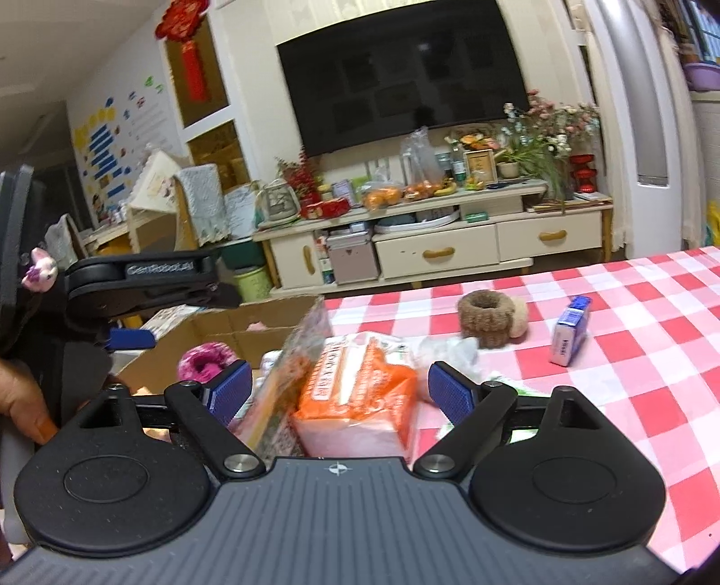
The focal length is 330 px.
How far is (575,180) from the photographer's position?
4.024ft

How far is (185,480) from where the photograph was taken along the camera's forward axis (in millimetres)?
45

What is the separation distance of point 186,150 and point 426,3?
62.36 inches

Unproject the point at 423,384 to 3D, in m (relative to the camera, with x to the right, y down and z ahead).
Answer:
(0.073, 0.090, 0.291)

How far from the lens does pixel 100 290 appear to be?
0.385 ft

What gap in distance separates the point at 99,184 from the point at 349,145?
2143 mm

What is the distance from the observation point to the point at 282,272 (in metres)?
1.607

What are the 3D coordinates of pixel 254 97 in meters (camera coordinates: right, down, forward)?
(-0.476, -1.009, 1.554)

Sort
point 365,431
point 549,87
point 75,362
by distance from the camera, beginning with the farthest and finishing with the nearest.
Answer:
point 549,87 > point 365,431 > point 75,362

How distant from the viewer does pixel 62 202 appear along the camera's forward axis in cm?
261.6

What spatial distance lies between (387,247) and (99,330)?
1.296m

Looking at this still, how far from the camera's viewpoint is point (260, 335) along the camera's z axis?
1.325 feet

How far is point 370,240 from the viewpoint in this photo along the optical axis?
1.403 m

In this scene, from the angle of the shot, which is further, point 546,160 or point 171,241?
point 171,241

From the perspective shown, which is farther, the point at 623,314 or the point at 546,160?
the point at 546,160

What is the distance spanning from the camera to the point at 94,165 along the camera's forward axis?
2.072 meters

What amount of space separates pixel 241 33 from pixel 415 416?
78.52 inches

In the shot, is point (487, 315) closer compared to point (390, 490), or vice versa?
point (390, 490)

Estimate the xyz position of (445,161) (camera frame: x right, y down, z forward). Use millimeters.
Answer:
(459, -559, 1387)

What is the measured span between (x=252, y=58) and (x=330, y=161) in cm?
76.1

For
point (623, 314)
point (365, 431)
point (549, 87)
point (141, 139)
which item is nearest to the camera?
point (365, 431)

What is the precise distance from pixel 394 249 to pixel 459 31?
1077 millimetres

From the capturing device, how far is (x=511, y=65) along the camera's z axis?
112.3 centimetres
